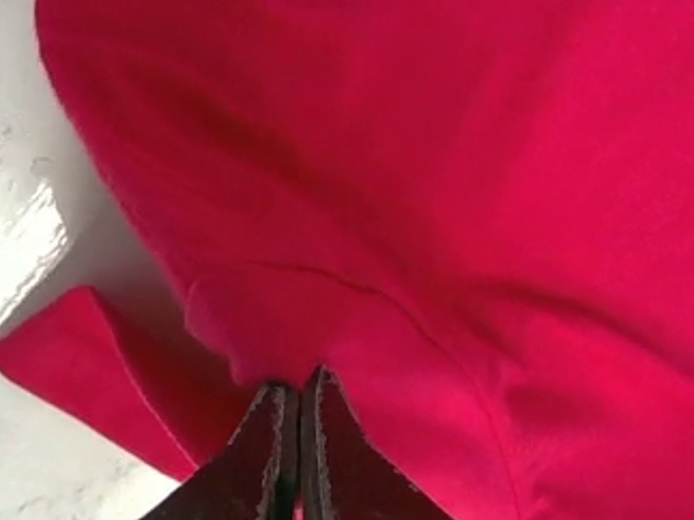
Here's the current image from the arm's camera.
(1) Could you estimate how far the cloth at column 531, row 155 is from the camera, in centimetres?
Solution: 27.1cm
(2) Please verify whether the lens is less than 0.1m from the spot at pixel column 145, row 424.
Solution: no
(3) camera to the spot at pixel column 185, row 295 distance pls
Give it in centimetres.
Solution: 22.7cm
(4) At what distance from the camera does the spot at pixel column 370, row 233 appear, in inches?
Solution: 10.1in
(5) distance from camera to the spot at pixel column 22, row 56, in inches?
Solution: 7.5in
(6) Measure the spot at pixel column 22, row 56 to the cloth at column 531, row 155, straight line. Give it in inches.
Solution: 6.1in
